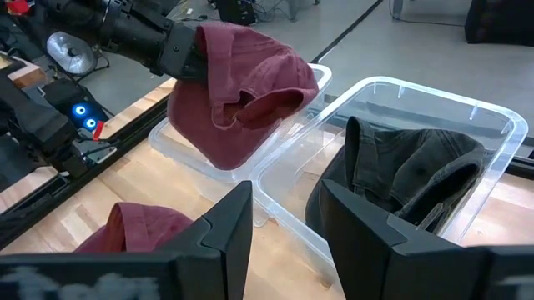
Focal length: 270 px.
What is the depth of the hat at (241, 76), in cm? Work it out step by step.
True size ≈ 14.5 cm
Edge pixels: (185, 136), (276, 40)
Size in pixels = √((276 − 185)² + (136 − 40)²) = 132 px
Depth = focal length × true size / size in pixels = 270 × 14.5 / 132 = 29.7 cm
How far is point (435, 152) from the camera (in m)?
0.312
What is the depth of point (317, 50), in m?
2.723
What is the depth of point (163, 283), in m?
0.036
